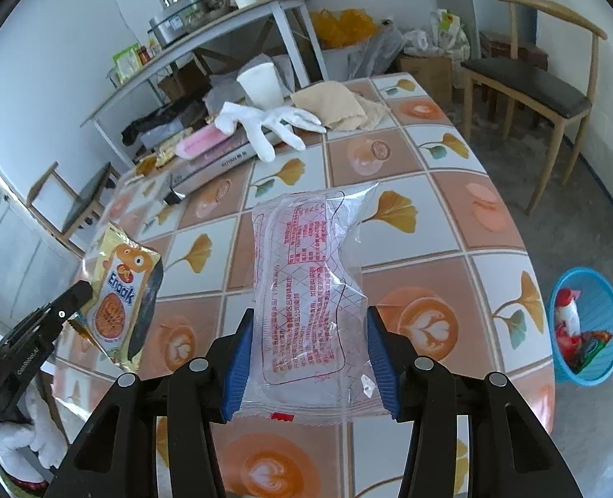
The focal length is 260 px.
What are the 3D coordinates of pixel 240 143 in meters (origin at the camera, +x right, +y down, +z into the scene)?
(-0.084, -0.133, 0.300)

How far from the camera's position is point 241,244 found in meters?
0.231

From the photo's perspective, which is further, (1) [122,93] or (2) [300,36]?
(2) [300,36]

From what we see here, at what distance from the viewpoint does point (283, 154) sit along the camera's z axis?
0.298m

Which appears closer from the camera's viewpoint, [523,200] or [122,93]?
[523,200]

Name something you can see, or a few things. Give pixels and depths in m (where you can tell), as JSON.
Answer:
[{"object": "blue waste basket", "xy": [586, 331]}, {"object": "table", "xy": [496, 212], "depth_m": 0.172}]

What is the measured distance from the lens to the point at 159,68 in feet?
2.311

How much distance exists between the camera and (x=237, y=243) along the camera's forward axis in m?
0.234

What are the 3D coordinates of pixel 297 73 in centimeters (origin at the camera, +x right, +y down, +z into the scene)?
(-3.5, -60.5, 74.2)

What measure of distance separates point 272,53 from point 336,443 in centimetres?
170.7

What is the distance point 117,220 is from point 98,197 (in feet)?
2.925

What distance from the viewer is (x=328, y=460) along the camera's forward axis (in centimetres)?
11.4

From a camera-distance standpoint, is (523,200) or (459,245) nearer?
(459,245)

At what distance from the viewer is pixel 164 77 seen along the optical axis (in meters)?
1.326

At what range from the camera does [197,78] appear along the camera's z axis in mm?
1559

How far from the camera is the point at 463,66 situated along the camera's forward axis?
0.526 m

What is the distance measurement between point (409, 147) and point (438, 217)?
99 mm

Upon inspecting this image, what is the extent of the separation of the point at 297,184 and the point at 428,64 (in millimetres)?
1260
